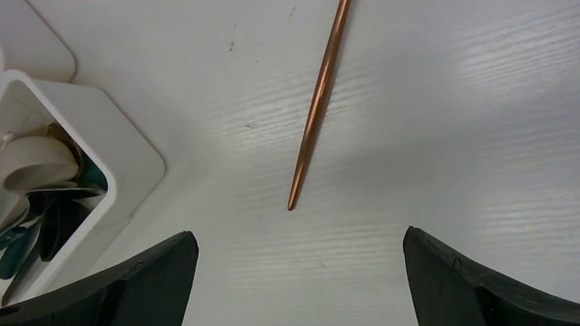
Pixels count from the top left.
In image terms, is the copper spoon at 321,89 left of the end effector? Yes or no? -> No.
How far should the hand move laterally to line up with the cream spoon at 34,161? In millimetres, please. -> Estimate: 176 mm left.
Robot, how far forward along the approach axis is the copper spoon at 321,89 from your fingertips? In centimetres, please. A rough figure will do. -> Still 11 cm.
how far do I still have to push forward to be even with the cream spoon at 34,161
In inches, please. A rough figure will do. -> Something like 4 in.
